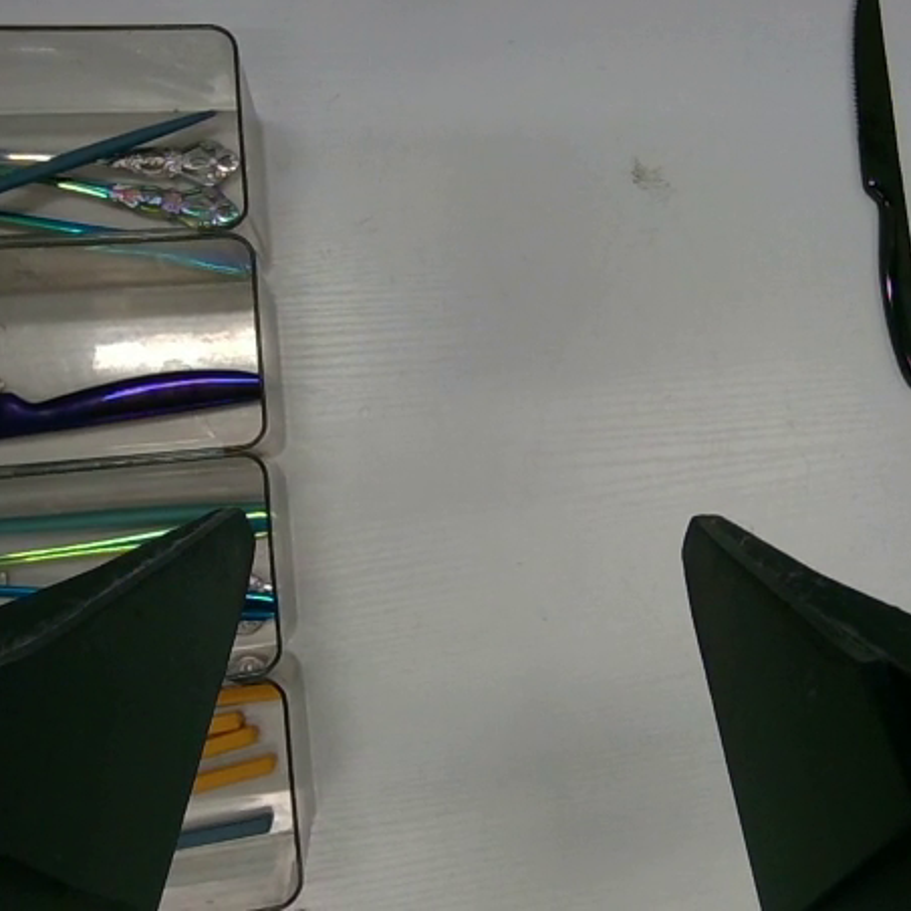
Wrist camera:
**Question:** If the black knife at pixel column 891, row 188 were slid straight up to the top edge of the photo, would it still be in the left half?
A: no
B: yes
**Answer:** A

**Question:** Shifting the gripper to the camera's left: is that moving closer to the black knife at pixel column 891, row 188?
A: yes
B: no
**Answer:** B

